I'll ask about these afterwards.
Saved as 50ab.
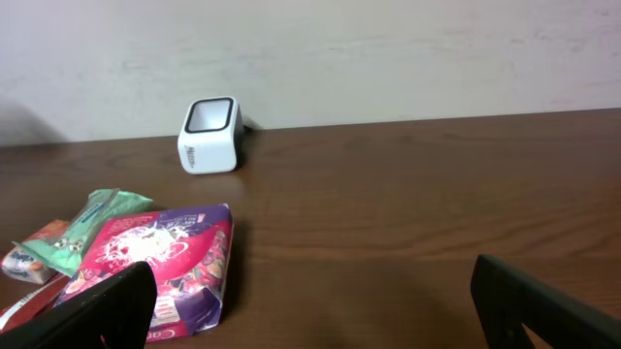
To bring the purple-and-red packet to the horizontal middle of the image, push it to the right.
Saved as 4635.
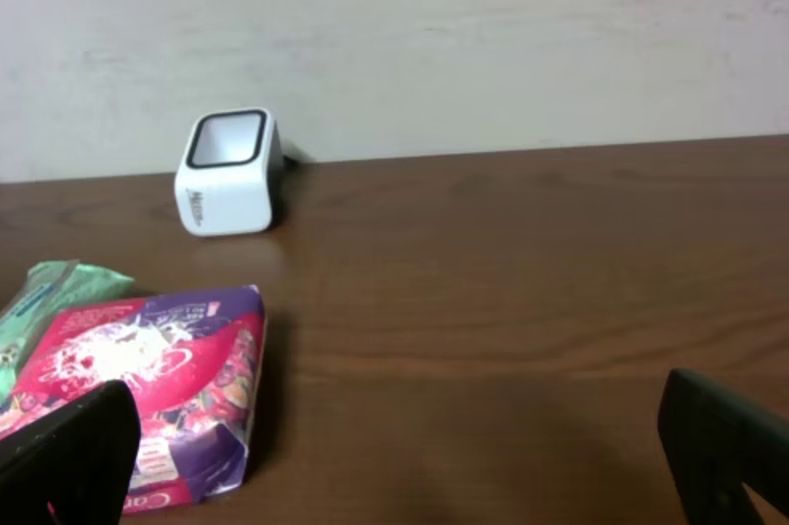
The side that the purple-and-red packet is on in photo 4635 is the left.
